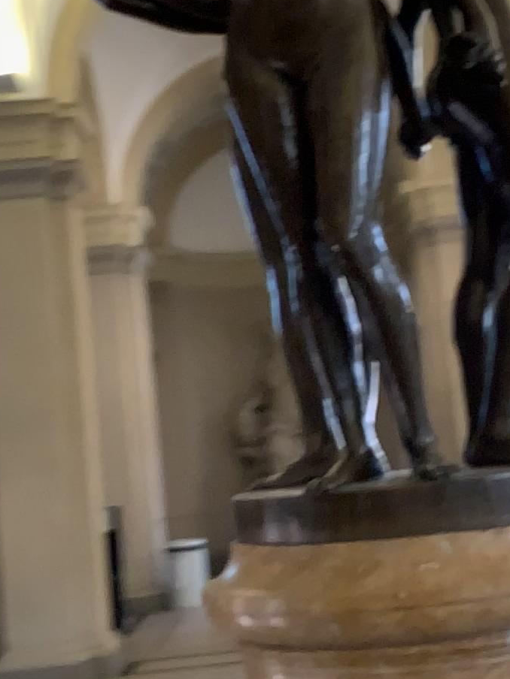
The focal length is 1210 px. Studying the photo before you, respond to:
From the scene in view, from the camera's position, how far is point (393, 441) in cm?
138

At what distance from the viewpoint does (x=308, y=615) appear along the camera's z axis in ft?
4.30

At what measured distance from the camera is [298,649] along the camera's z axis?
1.35 meters

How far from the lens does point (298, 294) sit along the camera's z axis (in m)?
1.51

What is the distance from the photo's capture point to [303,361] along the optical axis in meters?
1.53

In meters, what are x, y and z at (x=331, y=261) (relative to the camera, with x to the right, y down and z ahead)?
(0.09, -0.09, 1.37)

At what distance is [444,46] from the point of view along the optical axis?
1.50 meters

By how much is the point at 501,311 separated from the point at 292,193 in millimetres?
311

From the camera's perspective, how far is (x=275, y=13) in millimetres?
1405

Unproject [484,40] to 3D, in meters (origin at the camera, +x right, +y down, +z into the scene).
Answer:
(0.29, -0.37, 1.48)

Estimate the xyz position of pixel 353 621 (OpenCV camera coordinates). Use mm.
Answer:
(104, 295, 1286)

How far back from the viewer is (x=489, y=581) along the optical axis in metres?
1.27

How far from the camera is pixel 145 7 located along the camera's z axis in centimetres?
153
